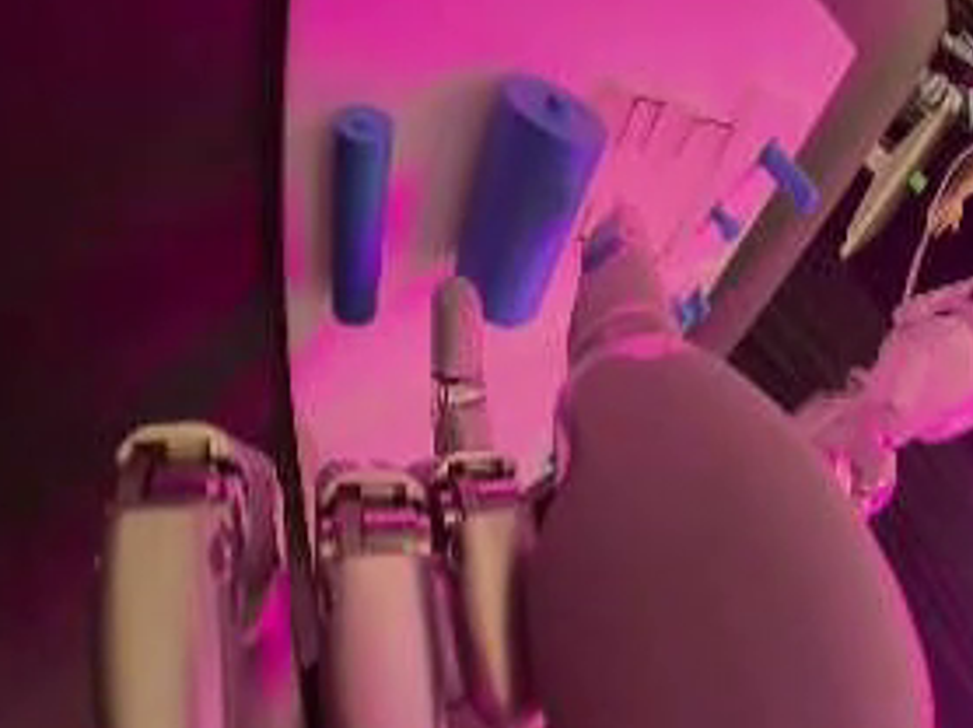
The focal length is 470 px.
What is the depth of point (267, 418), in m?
0.148
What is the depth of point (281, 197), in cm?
10.0
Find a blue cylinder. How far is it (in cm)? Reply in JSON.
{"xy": [537, 162], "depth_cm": 11.8}
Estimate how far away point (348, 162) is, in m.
0.094
